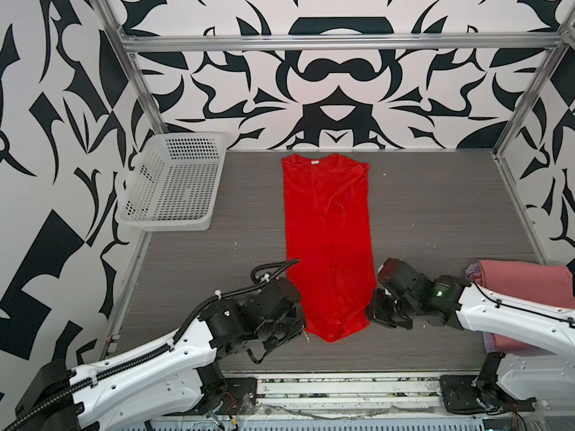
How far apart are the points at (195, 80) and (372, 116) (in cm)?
58.1
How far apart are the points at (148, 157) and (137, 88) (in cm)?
21.4
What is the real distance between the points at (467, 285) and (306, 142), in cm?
81.9
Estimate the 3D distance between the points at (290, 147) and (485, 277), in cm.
76.7
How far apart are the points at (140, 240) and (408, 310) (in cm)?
83.4
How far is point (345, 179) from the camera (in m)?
1.150
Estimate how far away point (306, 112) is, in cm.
116.3
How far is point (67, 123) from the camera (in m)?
0.774
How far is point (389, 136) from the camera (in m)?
1.247
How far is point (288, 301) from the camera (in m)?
0.604
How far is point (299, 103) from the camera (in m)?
1.136
